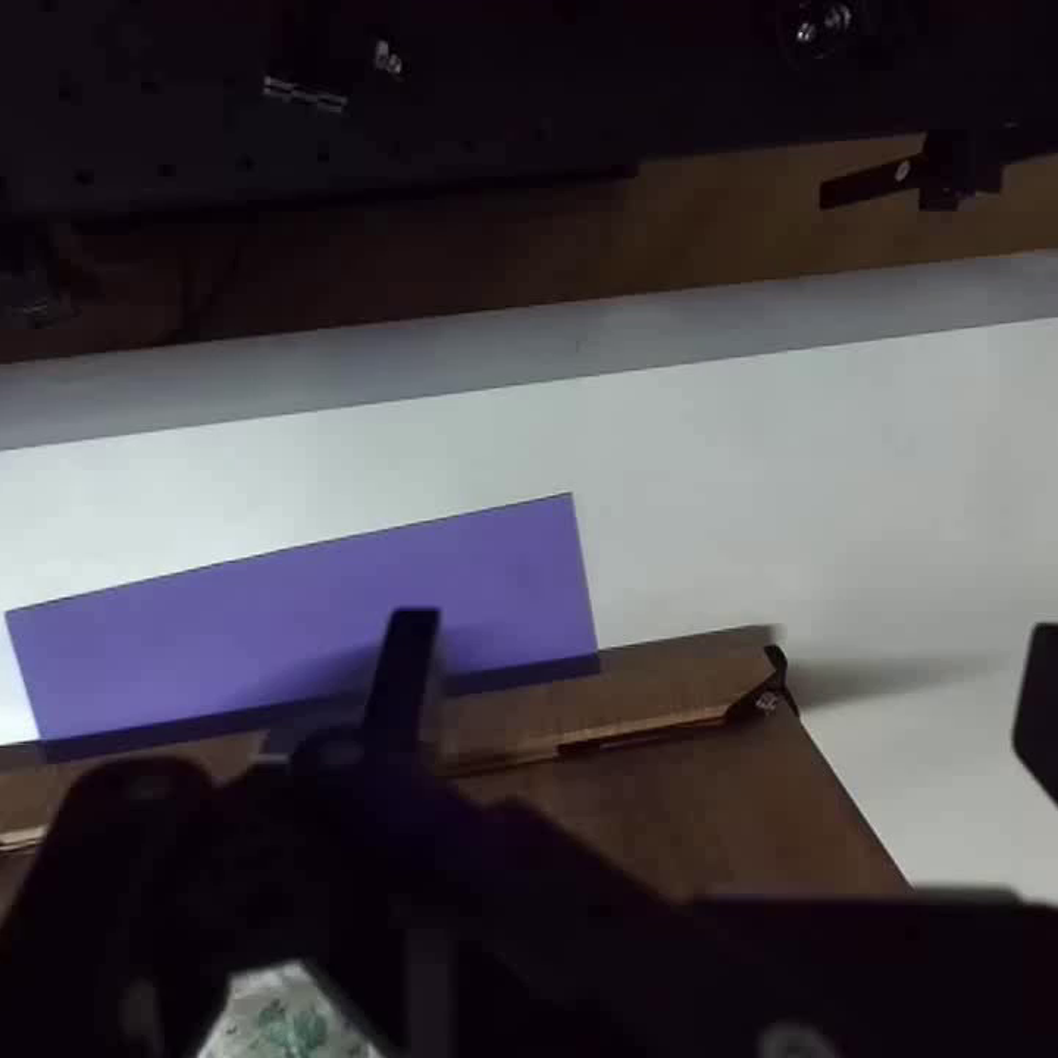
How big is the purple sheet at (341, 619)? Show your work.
True size ≈ 25.4 cm
Edges: (25, 680), (584, 573)
Size in pixels = √((584 - 25)² + (680 - 573)²) = 569 px
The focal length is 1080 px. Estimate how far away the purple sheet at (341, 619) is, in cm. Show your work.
Depth = focal length · true size / size in pixels = 1080 · 25.4 / 569 = 48.2 cm
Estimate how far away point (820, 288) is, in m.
0.54
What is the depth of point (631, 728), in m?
0.49
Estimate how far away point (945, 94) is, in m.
0.48
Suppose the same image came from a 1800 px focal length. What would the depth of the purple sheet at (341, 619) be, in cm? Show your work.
Depth = focal length · true size / size in pixels = 1800 · 25.4 / 569 = 80.4 cm
